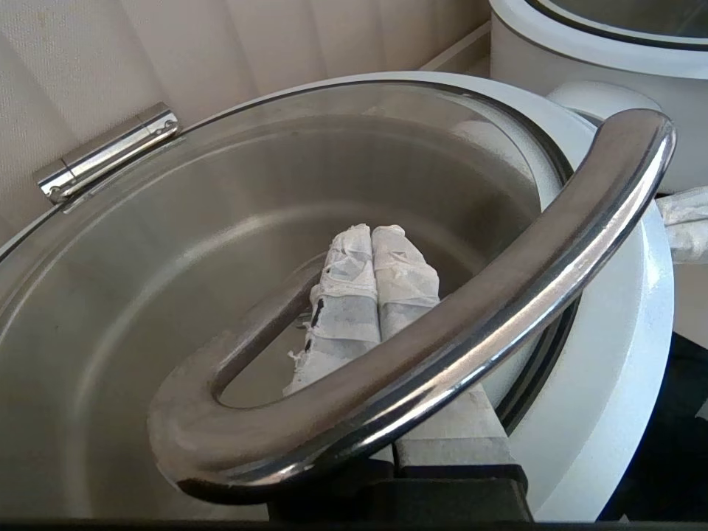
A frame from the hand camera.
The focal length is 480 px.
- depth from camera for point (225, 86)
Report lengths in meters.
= 0.412
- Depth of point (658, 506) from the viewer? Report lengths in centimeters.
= 26.2
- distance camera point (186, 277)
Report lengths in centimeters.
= 35.1
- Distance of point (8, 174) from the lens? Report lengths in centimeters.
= 33.2
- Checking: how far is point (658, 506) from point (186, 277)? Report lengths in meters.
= 0.325
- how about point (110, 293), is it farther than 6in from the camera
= Yes.
